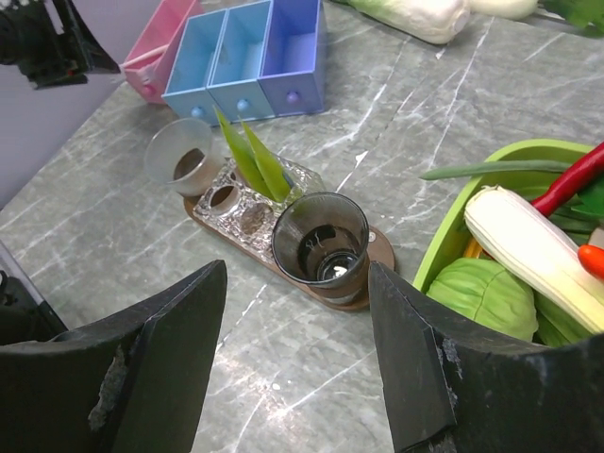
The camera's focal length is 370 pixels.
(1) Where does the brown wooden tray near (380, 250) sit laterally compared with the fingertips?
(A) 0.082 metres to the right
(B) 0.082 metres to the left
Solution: A
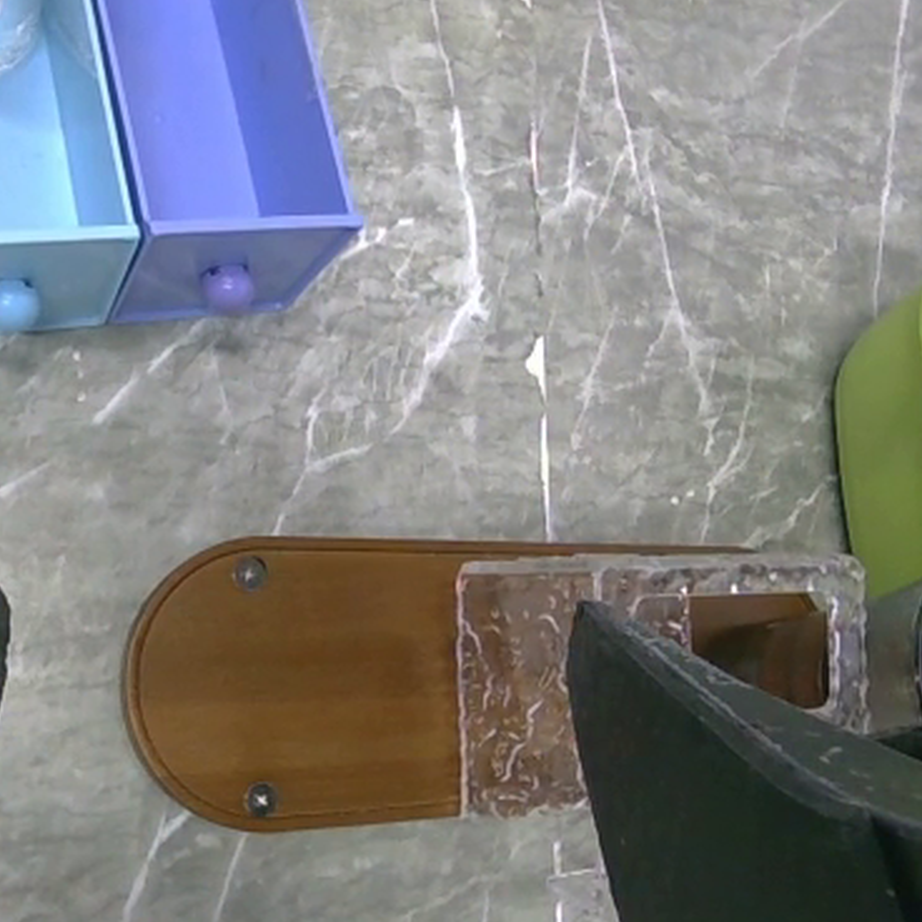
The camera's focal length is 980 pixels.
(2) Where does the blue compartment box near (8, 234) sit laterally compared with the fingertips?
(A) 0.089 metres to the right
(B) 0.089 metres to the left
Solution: B
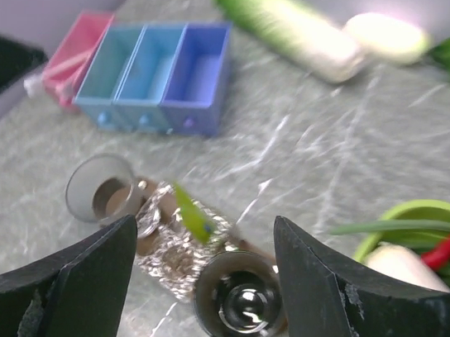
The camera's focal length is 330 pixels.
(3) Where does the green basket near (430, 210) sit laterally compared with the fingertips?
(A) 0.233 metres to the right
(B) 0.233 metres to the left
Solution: A
